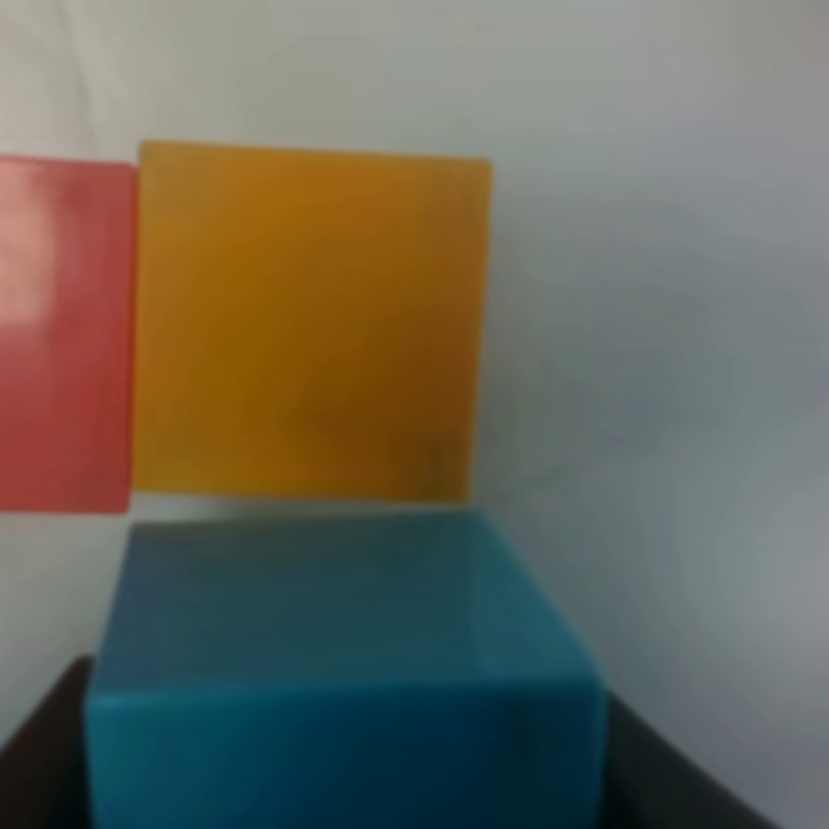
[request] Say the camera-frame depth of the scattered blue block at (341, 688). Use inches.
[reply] 3.5 in
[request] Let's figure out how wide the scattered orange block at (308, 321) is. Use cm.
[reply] 4.0 cm
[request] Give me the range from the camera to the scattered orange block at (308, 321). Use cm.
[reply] 12.4 cm
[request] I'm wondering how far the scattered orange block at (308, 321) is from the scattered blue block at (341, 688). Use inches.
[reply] 1.9 in
